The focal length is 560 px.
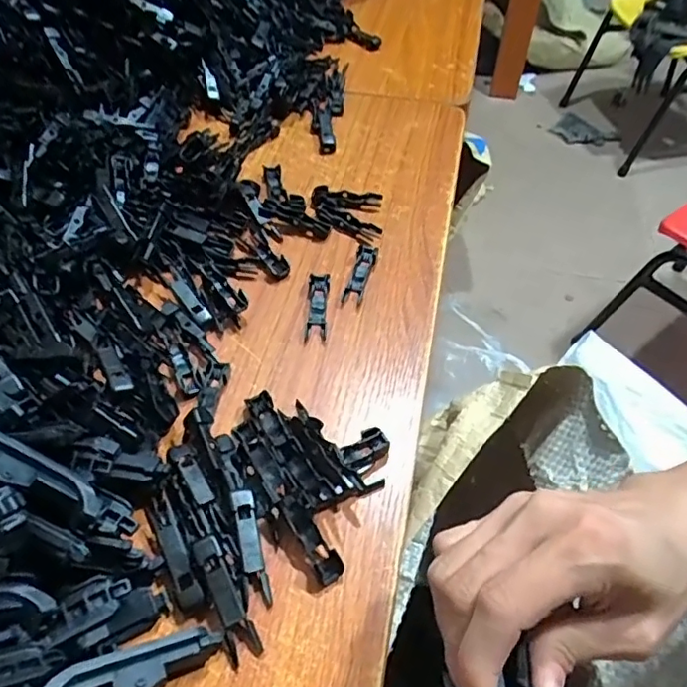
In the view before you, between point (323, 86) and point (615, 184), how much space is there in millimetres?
1401

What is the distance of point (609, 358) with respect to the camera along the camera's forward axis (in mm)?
940

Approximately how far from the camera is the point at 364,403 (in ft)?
1.090

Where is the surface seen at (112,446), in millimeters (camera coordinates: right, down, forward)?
(-115, 51, 279)

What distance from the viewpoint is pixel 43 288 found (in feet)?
1.142

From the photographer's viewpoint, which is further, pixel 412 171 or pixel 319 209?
pixel 412 171

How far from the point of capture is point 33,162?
394 millimetres

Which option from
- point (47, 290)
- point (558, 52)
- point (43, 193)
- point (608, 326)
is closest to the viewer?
point (47, 290)

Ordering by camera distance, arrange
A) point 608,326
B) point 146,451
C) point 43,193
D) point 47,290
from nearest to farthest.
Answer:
point 146,451 < point 47,290 < point 43,193 < point 608,326

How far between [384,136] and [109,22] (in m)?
0.247

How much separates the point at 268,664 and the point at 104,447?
0.419ft

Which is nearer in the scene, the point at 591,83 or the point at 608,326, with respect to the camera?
the point at 608,326

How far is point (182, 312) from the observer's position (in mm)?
360

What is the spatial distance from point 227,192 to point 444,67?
312 mm

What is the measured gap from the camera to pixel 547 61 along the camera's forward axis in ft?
6.406

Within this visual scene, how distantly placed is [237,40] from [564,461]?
47.1 centimetres

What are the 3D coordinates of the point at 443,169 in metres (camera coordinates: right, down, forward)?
(0.084, -0.147, 0.475)

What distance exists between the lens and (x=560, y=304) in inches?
48.77

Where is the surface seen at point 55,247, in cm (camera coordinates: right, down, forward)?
(-18.5, -6.1, 36.0)

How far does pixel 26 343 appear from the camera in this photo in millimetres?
323

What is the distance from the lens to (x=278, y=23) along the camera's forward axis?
560 millimetres

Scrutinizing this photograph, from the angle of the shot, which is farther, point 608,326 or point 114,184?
point 608,326
